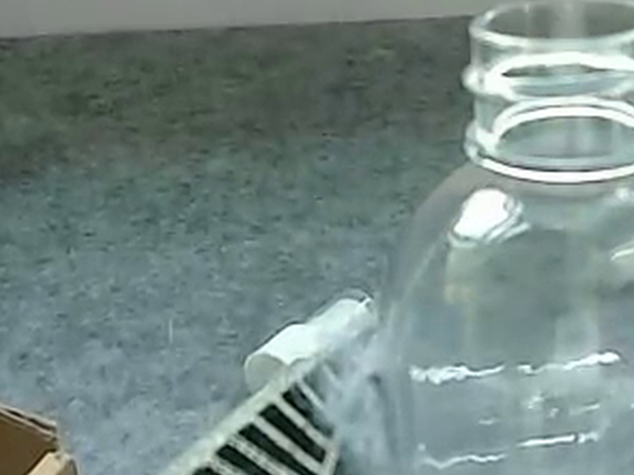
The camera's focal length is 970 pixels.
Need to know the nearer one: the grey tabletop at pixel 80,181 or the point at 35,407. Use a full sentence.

For the grey tabletop at pixel 80,181 versus the point at 35,407, closer to the camera is the point at 35,407.

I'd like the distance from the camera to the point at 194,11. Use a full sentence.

In this image, the depth of the point at 194,11 is roughly 0.456 meters.

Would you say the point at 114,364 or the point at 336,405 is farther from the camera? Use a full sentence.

Looking at the point at 114,364 and the point at 336,405, the one further back is the point at 114,364.

